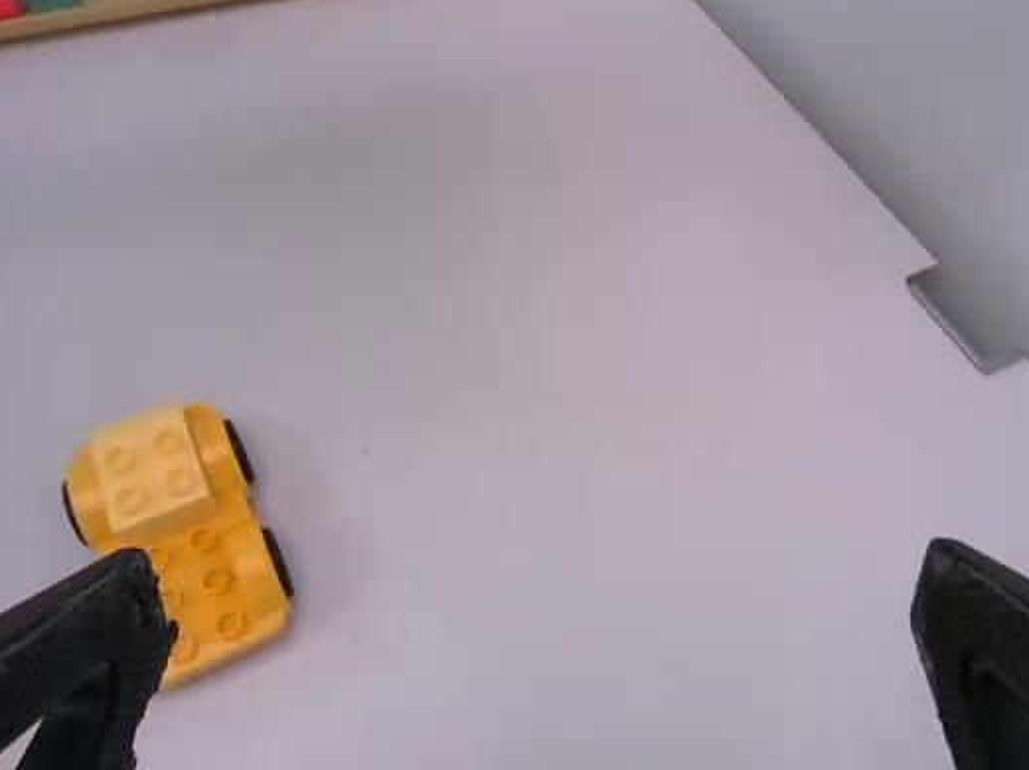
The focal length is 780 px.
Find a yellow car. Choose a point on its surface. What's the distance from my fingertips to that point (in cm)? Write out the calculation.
Where the fingertips would meet: at (539, 589), depth ≈ 9.5 cm
Yellow car: at (186, 543), depth ≈ 26.7 cm
Forward = object depth - fingertip depth = 26.7 - 9.5 = 17.2 cm
Right of the fingertips ≈ -12.1 cm
Down from the fingertips ≈ 4.8 cm
Straight-line distance = √(forward² + right² + down²) = √(17.2² + (-12.1)² + 4.8²) = 21.6 cm
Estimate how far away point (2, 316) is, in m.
0.332
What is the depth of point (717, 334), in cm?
37.7
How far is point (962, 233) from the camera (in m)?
0.431
